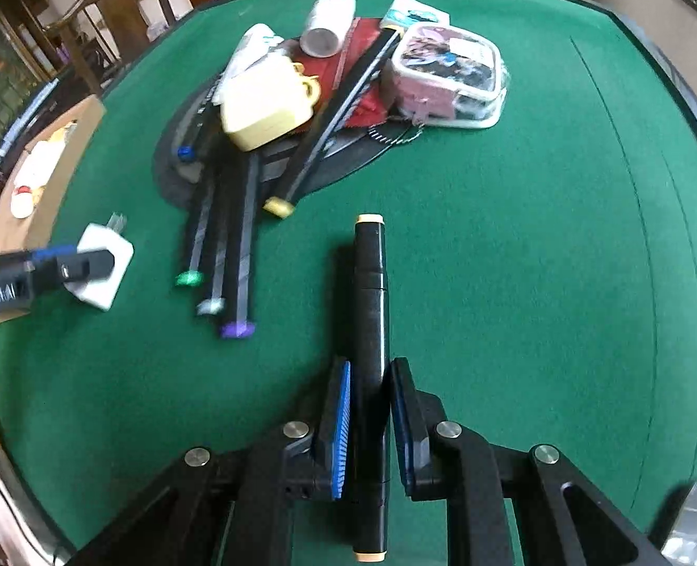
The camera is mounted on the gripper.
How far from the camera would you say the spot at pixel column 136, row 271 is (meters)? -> 0.180 meters
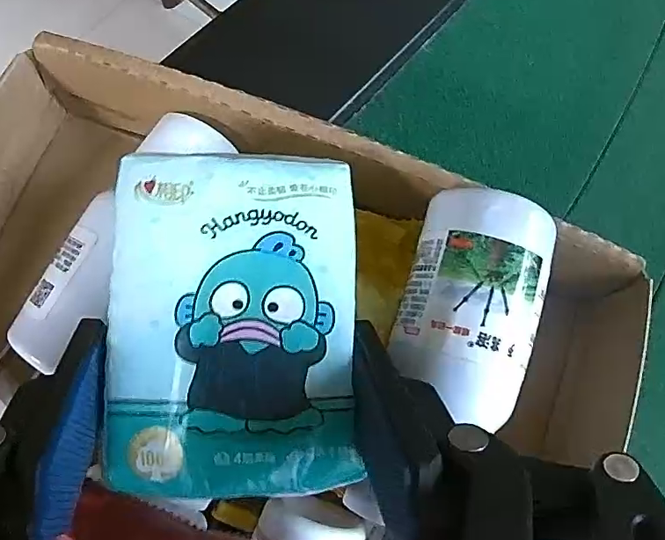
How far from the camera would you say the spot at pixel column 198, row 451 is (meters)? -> 0.100 meters
